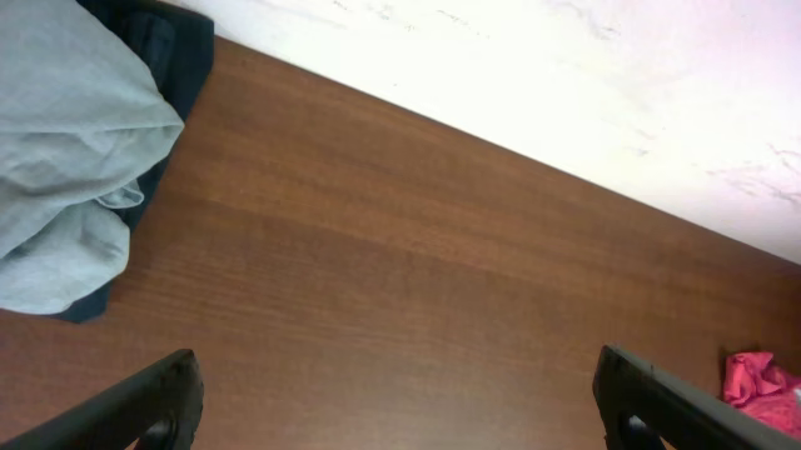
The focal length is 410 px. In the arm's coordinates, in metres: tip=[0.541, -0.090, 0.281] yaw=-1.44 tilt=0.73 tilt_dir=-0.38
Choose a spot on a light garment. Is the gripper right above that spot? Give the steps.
Light garment: pixel (90, 124)
Going straight down, the gripper lands at: (267, 312)
Offset right in the image ≈ -0.125 m
Offset up in the image ≈ 0.121 m
Image right, in the arm's axes = (cos(yaw), sin(yaw)) = (cos(-1.44), sin(-1.44)) = (0.130, -0.991)
Image up, in the arm's axes = (-sin(yaw), cos(yaw)) = (0.991, 0.130)
Move = offset right × image right + offset up × image up = -0.125 × (0.130, -0.991) + 0.121 × (0.991, 0.130) = (0.104, 0.140) m
Goal = tip + move = (0.541, -0.090) + (0.104, 0.140) = (0.645, 0.050) m
Length of the move = √(0.104² + 0.140²) = 0.174 m
Lined up (within 0.02 m)? 0.174 ≥ 0.02, so no
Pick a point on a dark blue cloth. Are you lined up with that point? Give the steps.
Dark blue cloth: pixel (168, 33)
Going straight down, the gripper lands at: (267, 312)
Offset right in the image ≈ -0.094 m
Offset up in the image ≈ 0.214 m
Image right, in the arm's axes = (cos(yaw), sin(yaw)) = (cos(-1.44), sin(-1.44)) = (0.130, -0.991)
Image up, in the arm's axes = (-sin(yaw), cos(yaw)) = (0.991, 0.130)
Move = offset right × image right + offset up × image up = -0.094 × (0.130, -0.991) + 0.214 × (0.991, 0.130) = (0.200, 0.121) m
Goal = tip + move = (0.541, -0.090) + (0.200, 0.121) = (0.741, 0.031) m
Length of the move = √(0.200² + 0.121²) = 0.234 m
Lined up (within 0.02 m)? 0.234 ≥ 0.02, so no
